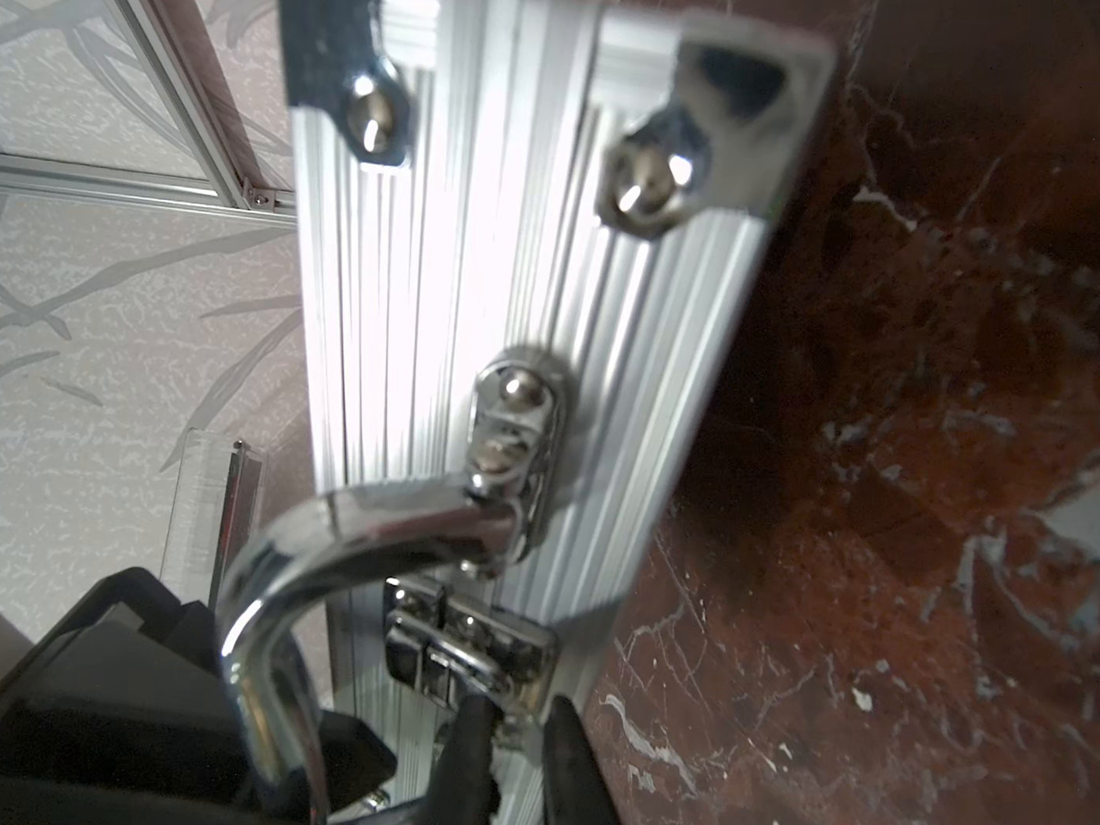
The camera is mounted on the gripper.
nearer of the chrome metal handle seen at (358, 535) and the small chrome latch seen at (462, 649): The chrome metal handle
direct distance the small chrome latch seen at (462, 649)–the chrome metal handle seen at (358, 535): 4.2 centimeters
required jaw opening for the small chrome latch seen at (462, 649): 3.2 centimeters
